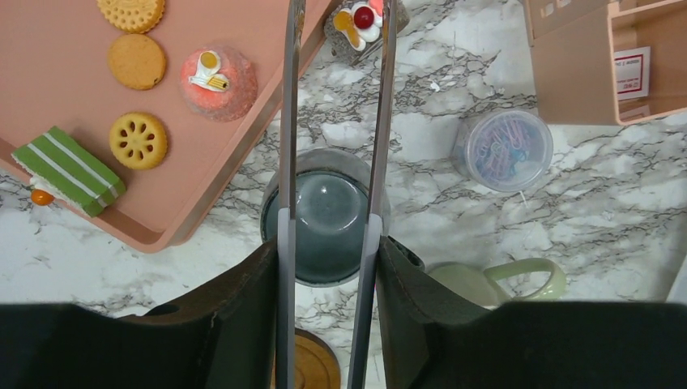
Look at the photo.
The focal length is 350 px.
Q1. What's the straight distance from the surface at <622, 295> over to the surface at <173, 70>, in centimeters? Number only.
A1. 43.9

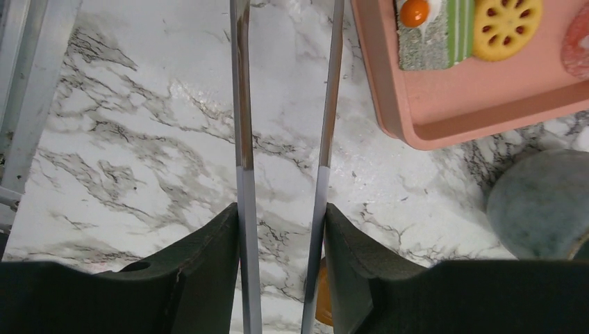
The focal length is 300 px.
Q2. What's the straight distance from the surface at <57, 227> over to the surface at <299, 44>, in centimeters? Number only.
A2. 24.7

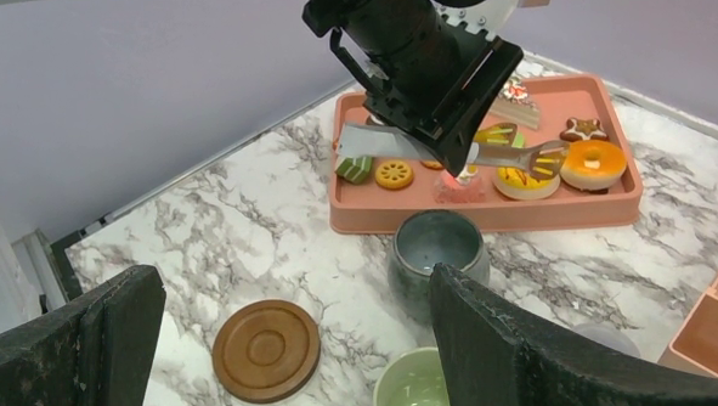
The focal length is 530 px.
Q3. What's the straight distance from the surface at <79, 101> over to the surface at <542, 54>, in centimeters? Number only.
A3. 65.9

